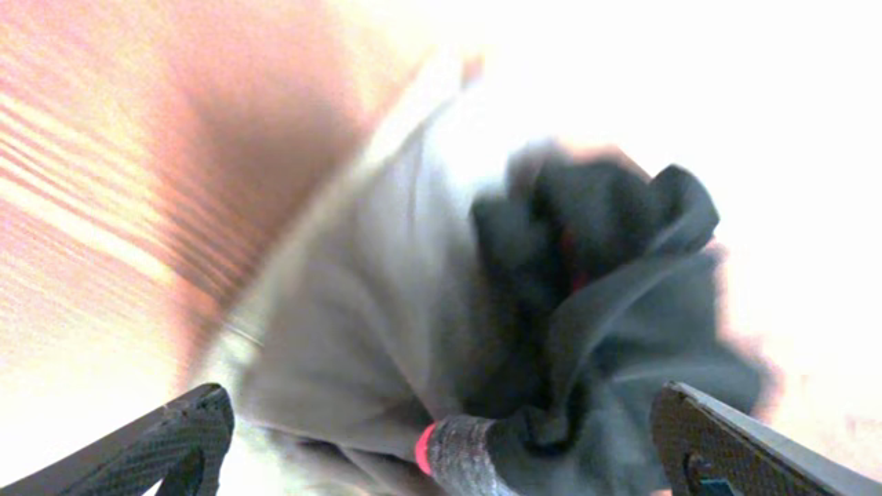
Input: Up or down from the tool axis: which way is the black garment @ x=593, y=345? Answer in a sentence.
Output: Shift down.
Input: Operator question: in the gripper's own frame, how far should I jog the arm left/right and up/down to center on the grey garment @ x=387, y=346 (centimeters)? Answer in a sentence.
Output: Move the gripper 3 centimetres to the left and 8 centimetres down.
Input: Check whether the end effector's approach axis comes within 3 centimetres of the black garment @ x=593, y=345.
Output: No
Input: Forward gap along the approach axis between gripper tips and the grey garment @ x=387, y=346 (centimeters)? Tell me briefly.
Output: About 11 centimetres, forward only.
